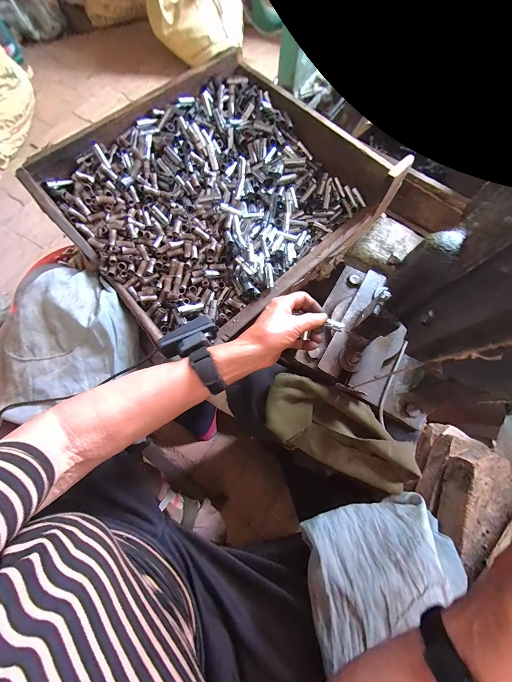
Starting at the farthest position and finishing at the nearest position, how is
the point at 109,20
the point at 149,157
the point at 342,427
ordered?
the point at 109,20 > the point at 149,157 > the point at 342,427

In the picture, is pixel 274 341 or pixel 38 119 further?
pixel 38 119

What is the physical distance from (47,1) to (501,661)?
103.57 inches

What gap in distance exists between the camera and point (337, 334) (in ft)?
1.303

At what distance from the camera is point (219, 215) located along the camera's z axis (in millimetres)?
400

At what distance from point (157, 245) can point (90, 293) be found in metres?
0.126

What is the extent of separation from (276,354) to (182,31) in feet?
5.746

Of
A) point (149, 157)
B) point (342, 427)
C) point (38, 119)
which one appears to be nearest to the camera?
point (342, 427)

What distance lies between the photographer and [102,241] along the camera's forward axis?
390 mm

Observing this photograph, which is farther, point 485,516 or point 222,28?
point 222,28

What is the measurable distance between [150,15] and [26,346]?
5.824 feet

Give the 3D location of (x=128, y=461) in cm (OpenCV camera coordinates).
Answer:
(-23.0, 21.9, 44.7)

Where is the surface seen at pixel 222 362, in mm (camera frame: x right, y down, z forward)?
(-38, 26, 288)

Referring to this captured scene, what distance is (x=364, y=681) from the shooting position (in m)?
0.213

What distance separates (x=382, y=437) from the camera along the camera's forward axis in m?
0.354

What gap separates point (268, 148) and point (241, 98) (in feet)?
0.351

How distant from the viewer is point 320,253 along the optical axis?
0.400m

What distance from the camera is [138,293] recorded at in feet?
1.267

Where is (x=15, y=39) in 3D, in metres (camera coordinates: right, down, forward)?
(-1.338, -1.679, 1.372)

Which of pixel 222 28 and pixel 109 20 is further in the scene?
pixel 109 20

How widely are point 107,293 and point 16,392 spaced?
7.29 inches

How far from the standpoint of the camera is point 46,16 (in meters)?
1.316

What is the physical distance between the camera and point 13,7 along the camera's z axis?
1.308 m
